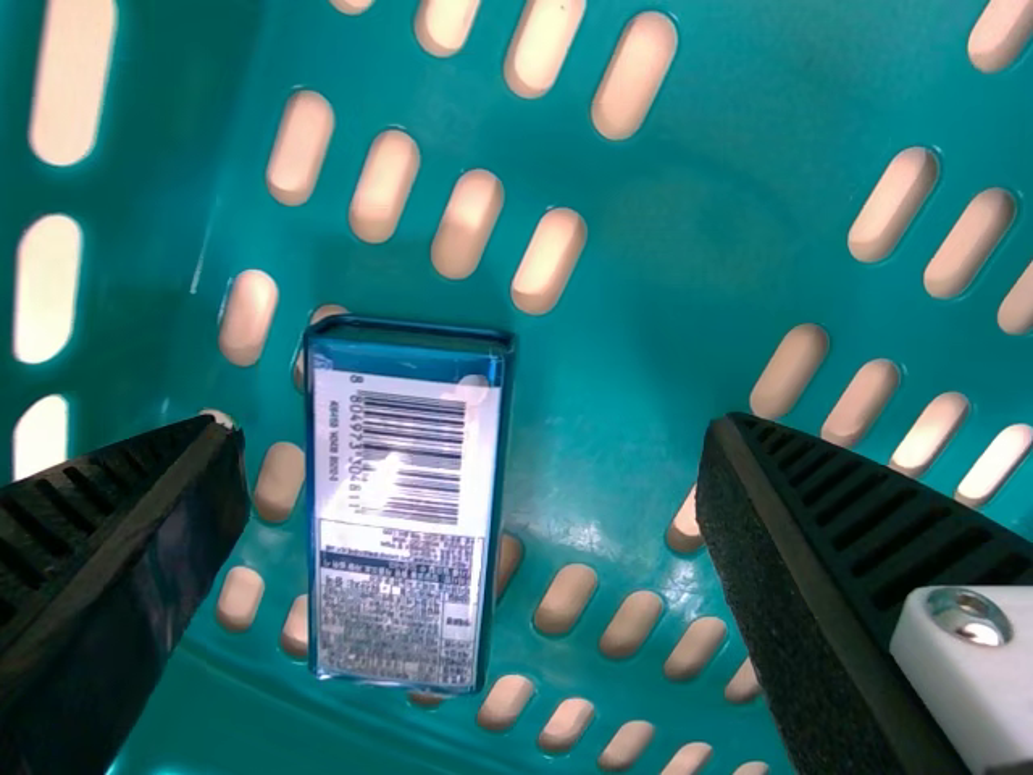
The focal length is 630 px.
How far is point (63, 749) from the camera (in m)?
0.068
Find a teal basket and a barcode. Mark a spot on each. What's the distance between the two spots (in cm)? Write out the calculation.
Teal basket: at (719, 238), depth: about 12.6 cm
Barcode: at (414, 435), depth: about 11.6 cm
Offset in the image plane: about 7.1 cm
Depth offset = 12.6 - 11.6 = 1.0 cm
Straight-line distance = sqrt(offset in the image plane^2 + depth offset^2) = sqrt(7.1^2 + 1.0^2) = 7.2 cm
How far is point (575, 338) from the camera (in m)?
0.133
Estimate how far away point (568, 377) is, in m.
0.136
